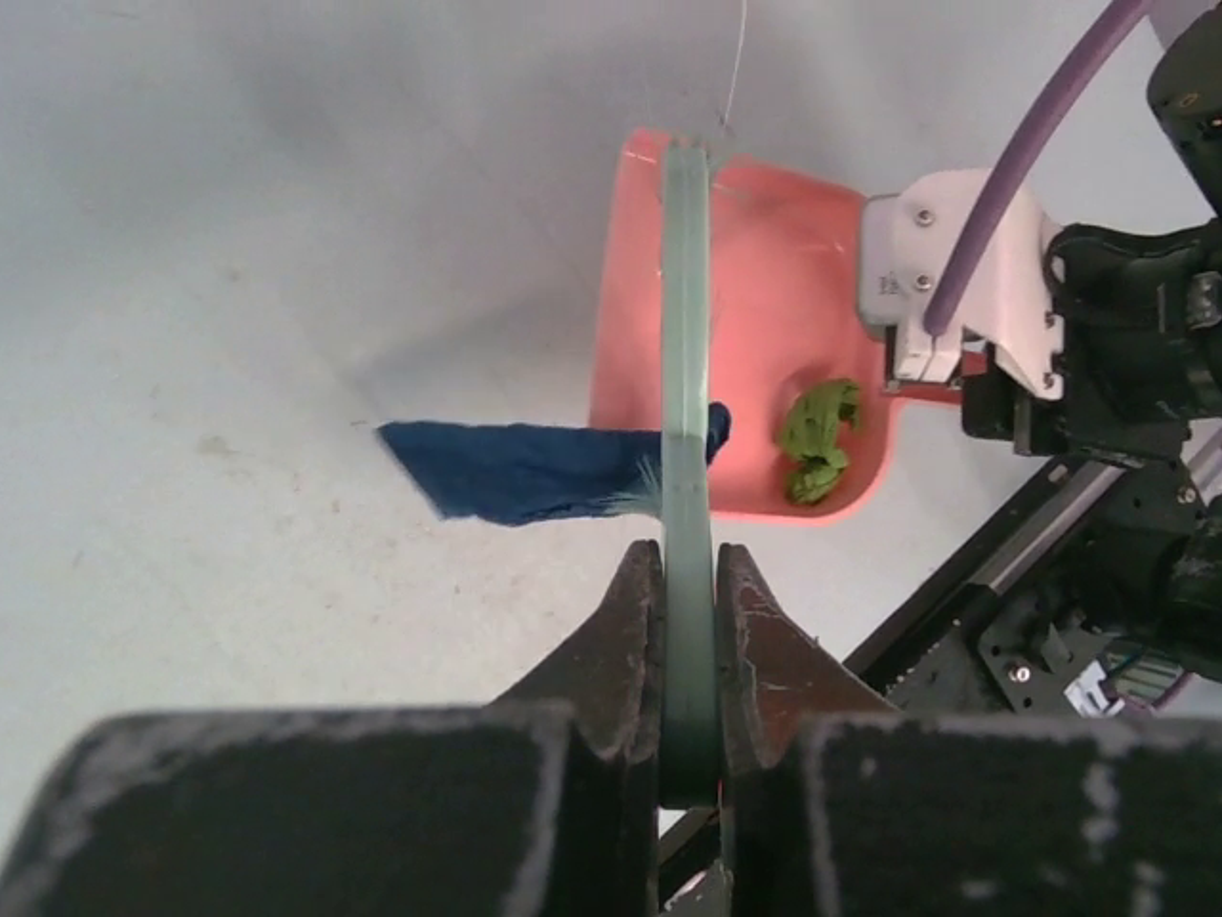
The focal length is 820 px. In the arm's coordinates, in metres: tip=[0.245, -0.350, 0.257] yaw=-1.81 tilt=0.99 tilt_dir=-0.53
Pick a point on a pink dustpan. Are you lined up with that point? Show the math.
Pink dustpan: at (793, 342)
Where the gripper would land, going straight down: (497, 526)
Error right in the picture ≈ 0.110 m
Error up in the picture ≈ 0.077 m
Picture right, in the arm's axes = (cos(yaw), sin(yaw)) = (cos(-1.81), sin(-1.81)) = (-0.237, -0.972)
Picture up, in the arm's axes = (-sin(yaw), cos(yaw)) = (0.972, -0.237)
Move = error right × picture right + error up × picture up = 0.110 × (-0.237, -0.972) + 0.077 × (0.972, -0.237) = (0.049, -0.125) m
Goal = tip + move = (0.245, -0.350) + (0.049, -0.125) = (0.294, -0.475) m
Distance to move = √(0.049² + (-0.125)²) = 0.134 m
Lined up (within 0.02 m)? 0.134 ≥ 0.02, so no
